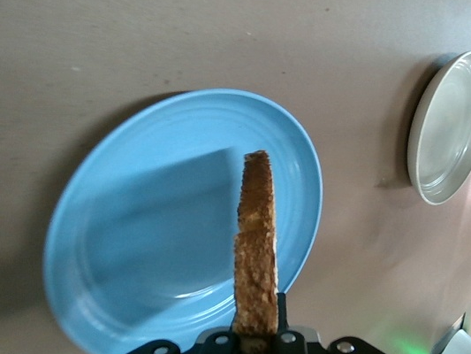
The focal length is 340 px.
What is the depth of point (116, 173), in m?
0.20
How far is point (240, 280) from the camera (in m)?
0.13
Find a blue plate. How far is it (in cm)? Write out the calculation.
Location: (138, 264)
Edge pixels: (48, 298), (311, 144)
Apparent size = √((311 - 48)² + (298 - 144)²) = 305 px
Physical size ≈ 19.7 cm
Distance = focal length · physical size / apparent size = 340 · 19.7 / 305 = 22.0 cm
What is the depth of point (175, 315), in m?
0.26
